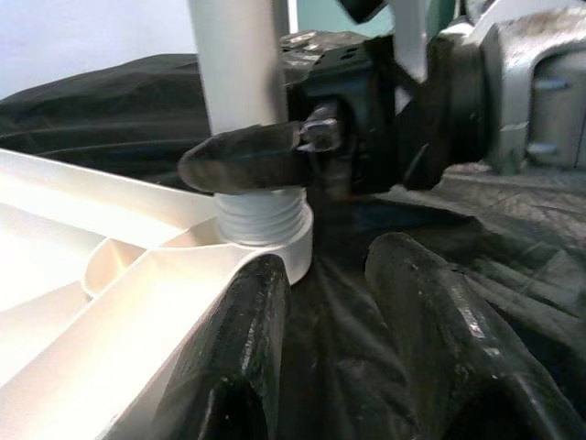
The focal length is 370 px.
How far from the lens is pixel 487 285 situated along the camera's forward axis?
0.185 metres

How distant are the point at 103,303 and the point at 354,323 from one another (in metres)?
0.109

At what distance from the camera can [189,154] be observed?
158mm

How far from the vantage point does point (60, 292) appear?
0.548 ft

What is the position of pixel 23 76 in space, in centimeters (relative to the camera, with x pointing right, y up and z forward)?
(-31.9, 16.6, 43.1)

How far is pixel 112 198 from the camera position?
214 mm

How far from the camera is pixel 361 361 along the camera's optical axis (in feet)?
0.523

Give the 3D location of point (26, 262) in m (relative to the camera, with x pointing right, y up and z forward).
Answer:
(-0.146, -0.023, 0.198)

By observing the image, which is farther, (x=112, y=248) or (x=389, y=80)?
(x=112, y=248)

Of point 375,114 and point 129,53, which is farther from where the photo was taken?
point 129,53

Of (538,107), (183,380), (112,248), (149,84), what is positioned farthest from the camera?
(149,84)

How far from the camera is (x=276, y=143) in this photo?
133 millimetres

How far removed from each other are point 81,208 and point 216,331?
0.619 feet

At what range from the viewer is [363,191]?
147mm

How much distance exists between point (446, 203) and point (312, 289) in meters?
0.103

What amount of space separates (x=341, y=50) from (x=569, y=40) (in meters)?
0.076

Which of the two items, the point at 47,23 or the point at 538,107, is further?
the point at 47,23

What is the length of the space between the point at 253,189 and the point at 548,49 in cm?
11.1

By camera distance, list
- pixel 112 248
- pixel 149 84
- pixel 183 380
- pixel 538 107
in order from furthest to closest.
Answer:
pixel 149 84 → pixel 112 248 → pixel 538 107 → pixel 183 380

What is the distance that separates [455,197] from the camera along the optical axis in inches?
9.26

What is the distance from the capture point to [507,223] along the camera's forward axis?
0.218 meters

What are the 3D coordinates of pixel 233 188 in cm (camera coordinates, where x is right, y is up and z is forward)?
(-2.6, 1.3, 15.3)

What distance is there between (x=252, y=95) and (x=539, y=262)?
168 mm
